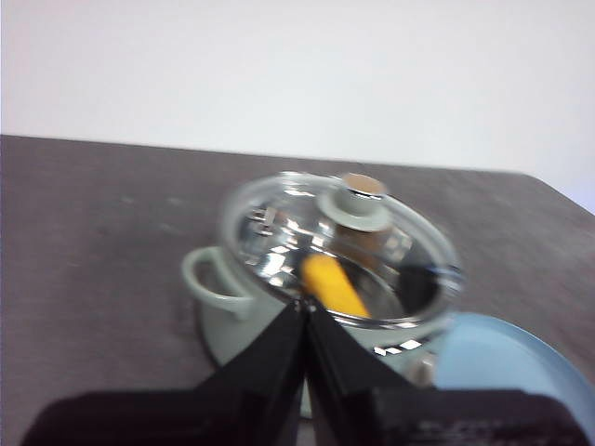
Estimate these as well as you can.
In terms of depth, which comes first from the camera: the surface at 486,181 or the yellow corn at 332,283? yellow corn at 332,283
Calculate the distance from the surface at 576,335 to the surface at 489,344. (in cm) 16.0
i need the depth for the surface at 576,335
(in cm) 58.3
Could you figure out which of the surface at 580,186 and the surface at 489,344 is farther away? surface at 580,186
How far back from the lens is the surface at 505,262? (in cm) 71.1
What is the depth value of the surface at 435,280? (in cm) 43.3
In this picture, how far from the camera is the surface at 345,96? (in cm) 86.5
